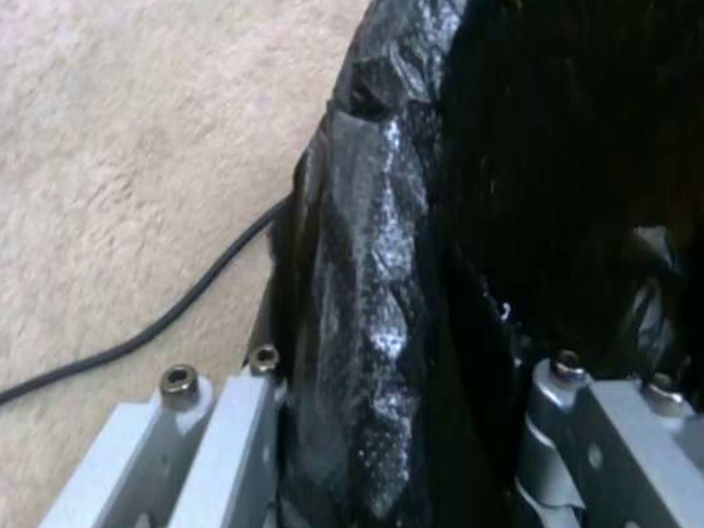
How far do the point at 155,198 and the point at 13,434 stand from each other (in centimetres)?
13.8

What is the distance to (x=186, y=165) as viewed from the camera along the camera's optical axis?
12.05 inches

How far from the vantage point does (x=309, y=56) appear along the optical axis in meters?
0.326

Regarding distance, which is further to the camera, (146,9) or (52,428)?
(146,9)

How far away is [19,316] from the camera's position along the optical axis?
0.920ft

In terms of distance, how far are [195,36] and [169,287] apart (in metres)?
0.142

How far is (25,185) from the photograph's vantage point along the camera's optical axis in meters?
0.297

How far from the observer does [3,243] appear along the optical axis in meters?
0.288

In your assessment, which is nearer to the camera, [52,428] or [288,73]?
[52,428]

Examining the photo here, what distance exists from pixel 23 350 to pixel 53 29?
0.174m

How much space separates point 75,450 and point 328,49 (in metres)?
0.264

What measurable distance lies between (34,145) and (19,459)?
156 mm

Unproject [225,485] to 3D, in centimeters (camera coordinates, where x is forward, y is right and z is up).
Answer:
(7.1, -2.1, -2.7)

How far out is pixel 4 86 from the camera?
31.0 cm

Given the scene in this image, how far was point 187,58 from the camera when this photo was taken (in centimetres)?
32.1

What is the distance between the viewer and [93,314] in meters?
0.283

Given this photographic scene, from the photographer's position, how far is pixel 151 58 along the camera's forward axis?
319 millimetres

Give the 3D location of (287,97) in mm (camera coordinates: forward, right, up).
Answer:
(320, -46, 91)

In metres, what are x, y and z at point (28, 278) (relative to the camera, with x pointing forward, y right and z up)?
(0.285, -0.210, -0.007)

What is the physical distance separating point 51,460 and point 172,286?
0.345 feet

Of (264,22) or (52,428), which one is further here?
(264,22)
